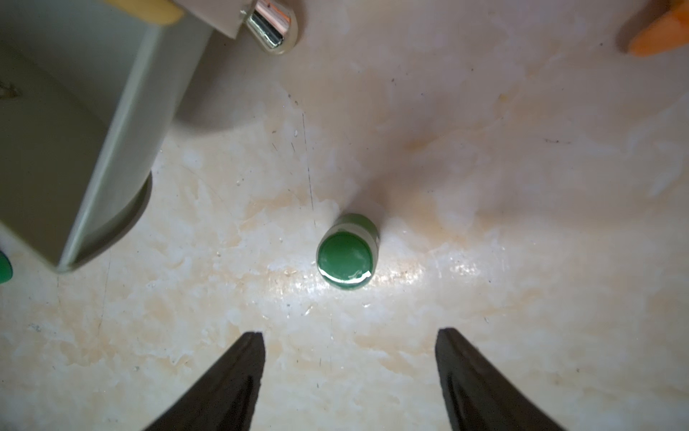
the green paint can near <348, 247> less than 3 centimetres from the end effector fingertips No.
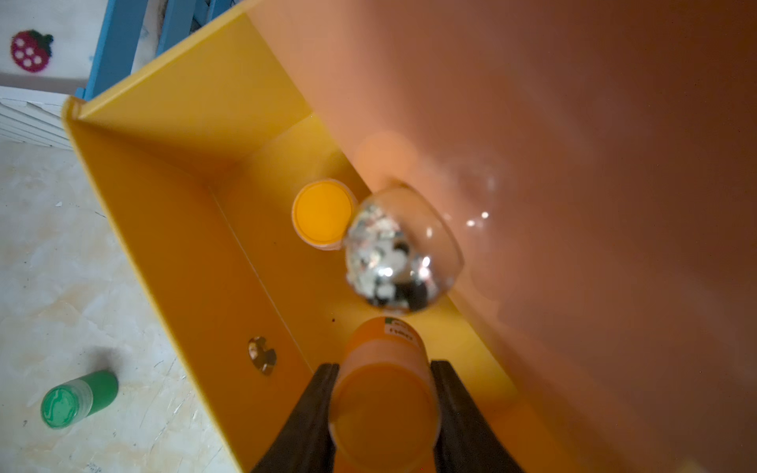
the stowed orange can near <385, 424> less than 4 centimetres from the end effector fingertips Yes.
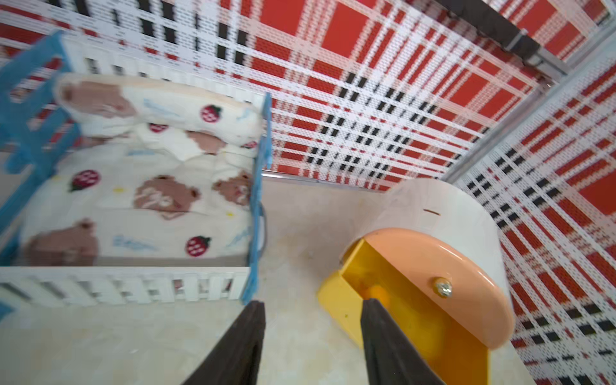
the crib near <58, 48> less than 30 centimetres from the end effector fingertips No.
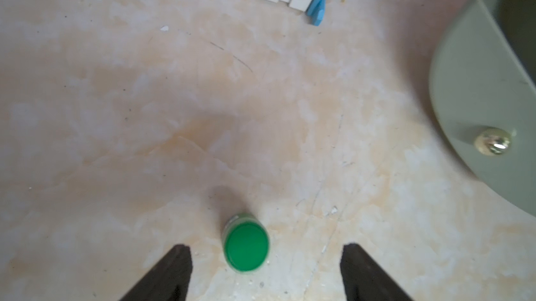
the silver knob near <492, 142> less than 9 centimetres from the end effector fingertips No.
